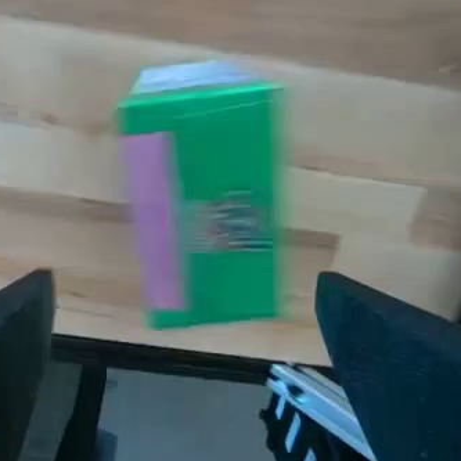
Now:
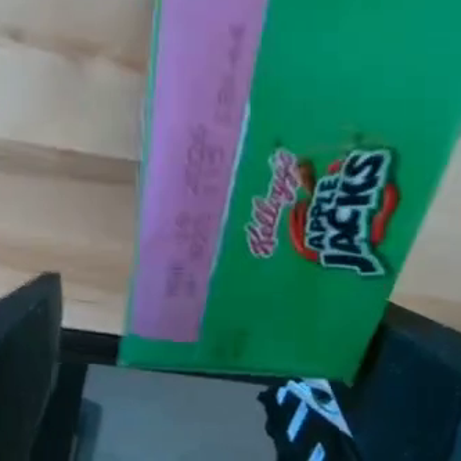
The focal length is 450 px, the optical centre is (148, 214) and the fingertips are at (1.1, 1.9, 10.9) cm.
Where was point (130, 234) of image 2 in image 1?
[134, 259]
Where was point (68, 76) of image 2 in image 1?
[86, 147]
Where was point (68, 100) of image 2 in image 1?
[87, 163]
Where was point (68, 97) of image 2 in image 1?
[87, 161]
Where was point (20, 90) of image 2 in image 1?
[52, 157]
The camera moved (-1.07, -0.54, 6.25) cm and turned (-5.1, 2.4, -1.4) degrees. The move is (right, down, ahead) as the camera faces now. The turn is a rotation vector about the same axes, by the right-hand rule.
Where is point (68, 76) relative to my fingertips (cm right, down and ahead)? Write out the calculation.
Same point in image 1: (86, 147)
Lens distortion: small
Corrected for the turn = (86, 147) rotated by (5.1, -2.4, 1.4) degrees = (68, 103)
Disparity in y = 103 - 76 = 27 px
Pixels from centre = 103 - 214 = -111 px
Depth = (focal length * move down - pixels from centre * move ahead) / disparity = (450 * (-0.54) - (-111) * 6.25) / 27 = (-243 - (-693.75)) / 27 = 450.75 / 27 = 16.7 cm
Right of the camera = (x - centre x) * depth / focal length = (68 - 148) * 16.7 / 450 = -3.0 cm
Down from the camera = (y - centre y) * depth / focal length = (76 - 214) * 16.7 / 450 = -5.1 cm
From the fingertips = (right, down, depth) - fingertips = (-3.0, -5.1, 16.7) - (1.1, 1.9, 10.9) = (-4.1, -7.0, 5.8) cm
If I closed now, would that point be between the fingertips? no
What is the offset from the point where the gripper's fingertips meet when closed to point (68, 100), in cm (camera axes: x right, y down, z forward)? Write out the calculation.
Same point in image 1: (87, 163)
Lens distortion: small
Corrected for the turn = (87, 163) rotated by (5.1, -2.4, 1.4) degrees = (68, 120)
Disparity in y = 120 - 100 = 20 px
Pixels from centre = 120 - 214 = -94 px
Depth = (focal length * move down - pixels from centre * move ahead) / disparity = (450 * (-0.54) - (-94) * 6.25) / 20 = (-243 - (-587.5)) / 20 = 344.5 / 20 = 17.2 cm
Right of the camera = (x - centre x) * depth / focal length = (68 - 148) * 17.2 / 450 = -3.1 cm
Down from the camera = (y - centre y) * depth / focal length = (100 - 214) * 17.2 / 450 = -4.4 cm
From the fingertips = (right, down, depth) - fingertips = (-3.1, -4.4, 17.2) - (1.1, 1.9, 10.9) = (-4.2, -6.3, 6.3) cm
If I closed now, would that point be between the fingertips? no
